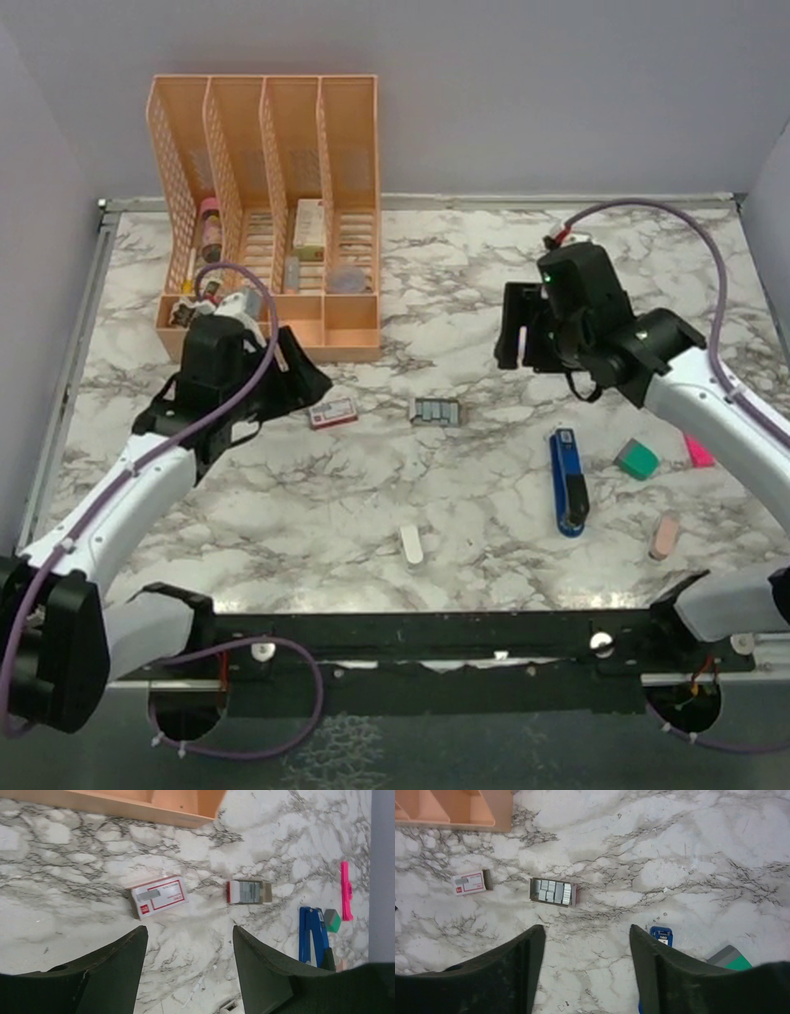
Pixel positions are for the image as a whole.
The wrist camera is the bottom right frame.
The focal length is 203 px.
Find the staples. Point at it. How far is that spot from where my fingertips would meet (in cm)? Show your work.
Where the fingertips would meet: at (586, 928), depth ≈ 14.9 cm
Staples: at (554, 892), depth ≈ 33.4 cm
Ahead = object depth − fingertip depth = 33.4 − 14.9 = 18.5 cm
Right of the fingertips ≈ -6.0 cm
Down from the fingertips ≈ -3.7 cm
Total distance = √(ahead² + right² + down²) = √(18.5² + (-6.0)² + (-3.7)²) = 19.8 cm
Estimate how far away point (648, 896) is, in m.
0.313
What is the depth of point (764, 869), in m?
0.279
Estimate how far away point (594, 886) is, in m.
0.328
